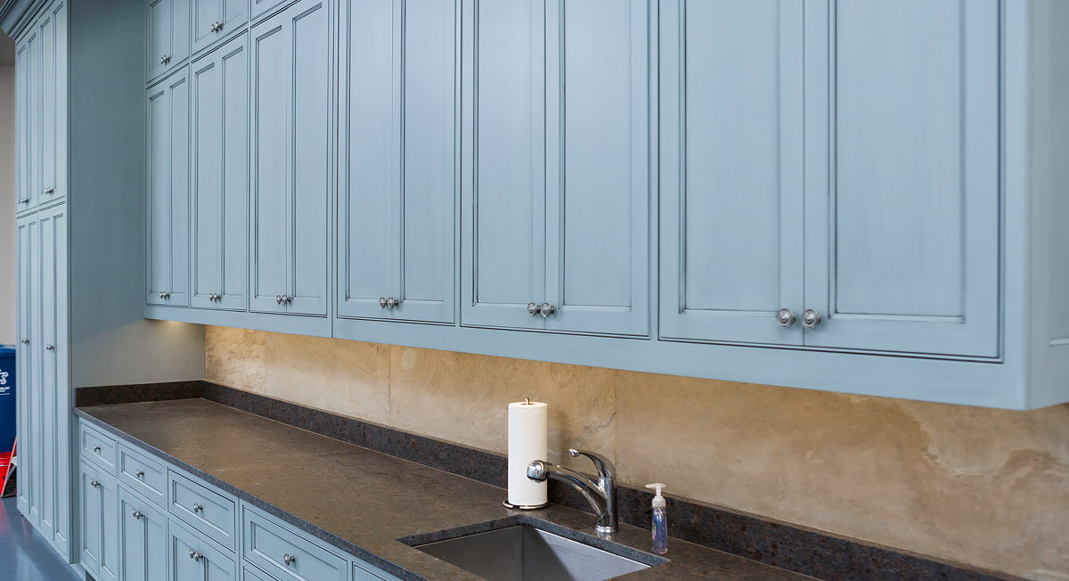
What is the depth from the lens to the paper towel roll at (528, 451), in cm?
219.1
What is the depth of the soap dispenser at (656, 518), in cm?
182.4
